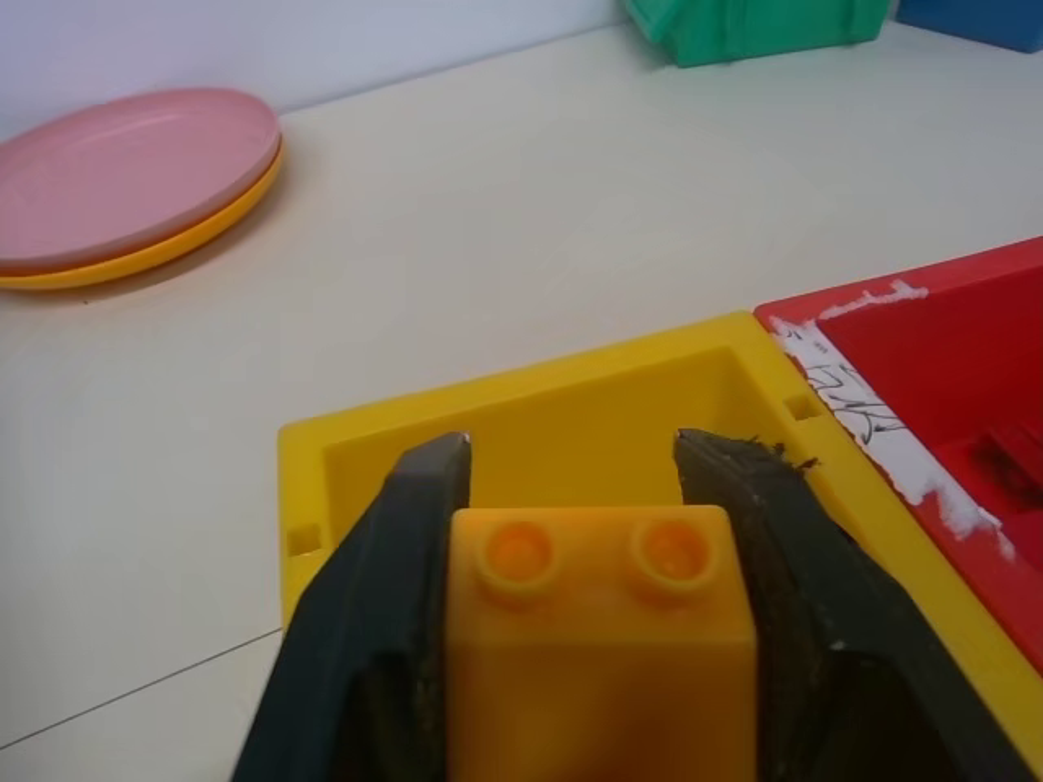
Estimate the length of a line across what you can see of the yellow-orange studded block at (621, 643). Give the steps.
True span: about 3.2 cm
Edge pixels: (448, 643), (756, 643)
Span in pixels = 756 - 448 = 308 px
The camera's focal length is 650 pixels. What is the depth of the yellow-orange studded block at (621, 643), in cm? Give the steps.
Distance from the camera = focal length * true span / span in pixels = 650 * 3.2 / 308 = 6.8 cm
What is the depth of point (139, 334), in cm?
30.9
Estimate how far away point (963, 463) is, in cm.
20.3
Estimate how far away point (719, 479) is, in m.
0.087
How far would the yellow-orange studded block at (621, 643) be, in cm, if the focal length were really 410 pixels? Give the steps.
Distance from the camera = focal length * true span / span in pixels = 410 * 3.2 / 308 = 4.3 cm
